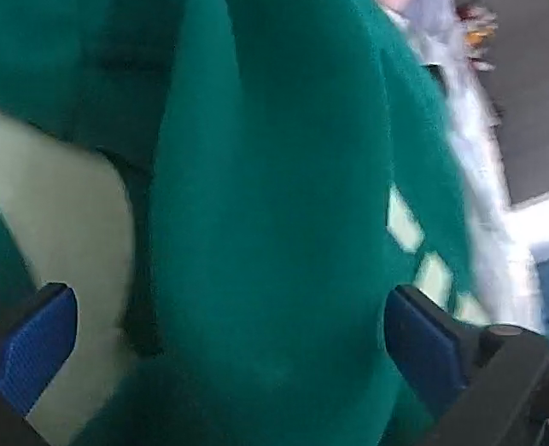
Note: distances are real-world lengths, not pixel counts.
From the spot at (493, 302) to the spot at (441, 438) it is 65.0 cm.
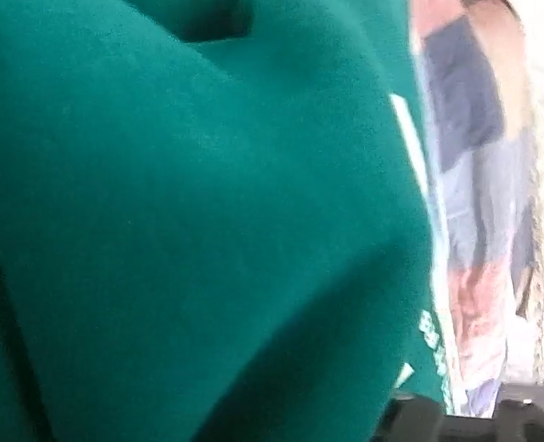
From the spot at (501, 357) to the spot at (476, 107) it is 42.0 cm.
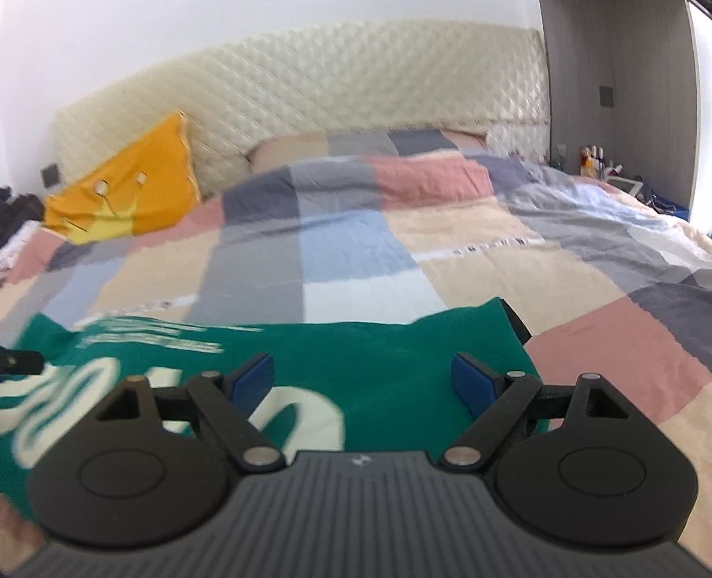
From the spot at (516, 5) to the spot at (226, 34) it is 103.3 cm.
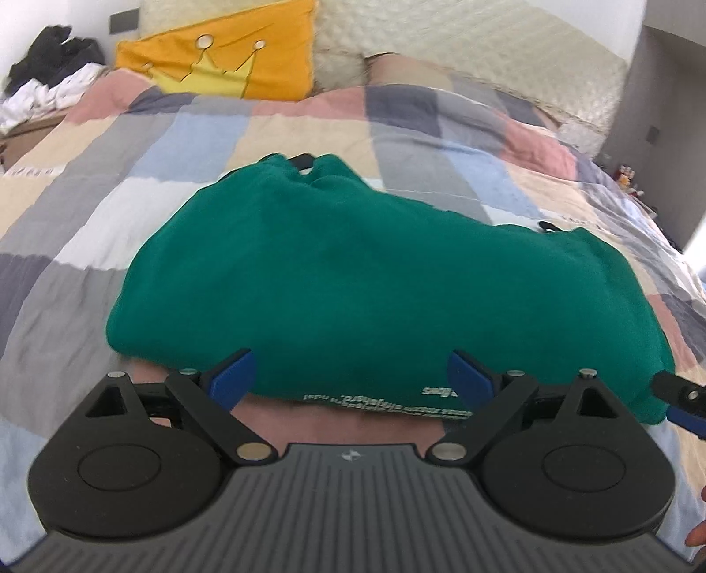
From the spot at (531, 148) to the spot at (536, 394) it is 79.0 cm.
